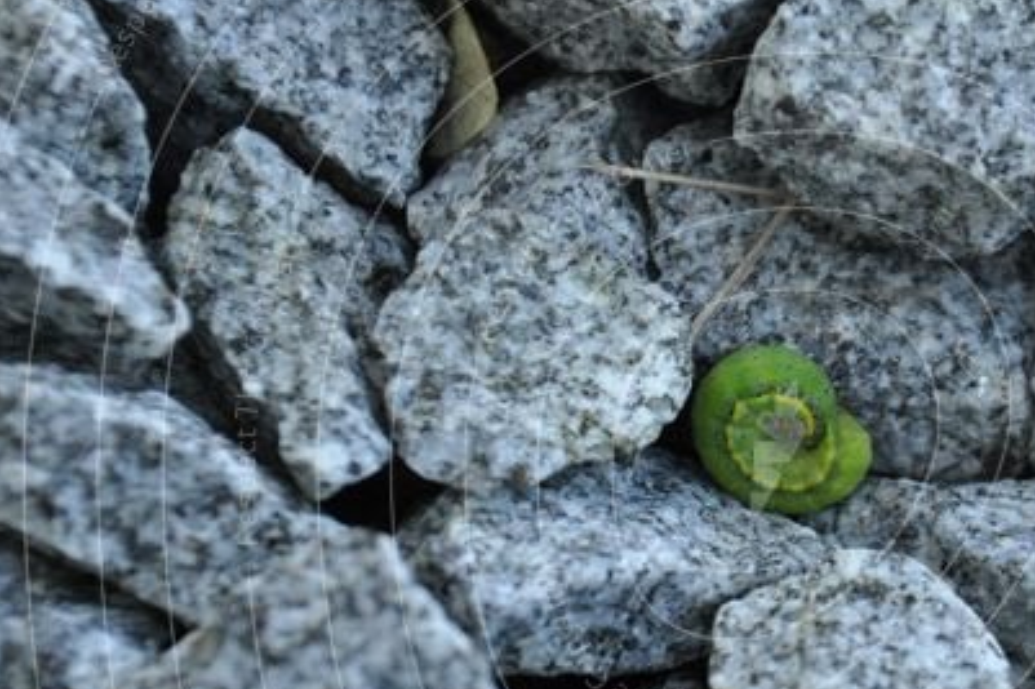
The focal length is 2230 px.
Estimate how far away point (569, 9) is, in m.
0.313
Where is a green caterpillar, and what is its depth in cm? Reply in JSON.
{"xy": [778, 432], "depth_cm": 31.7}
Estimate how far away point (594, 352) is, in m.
0.311
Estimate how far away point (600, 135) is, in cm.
32.0
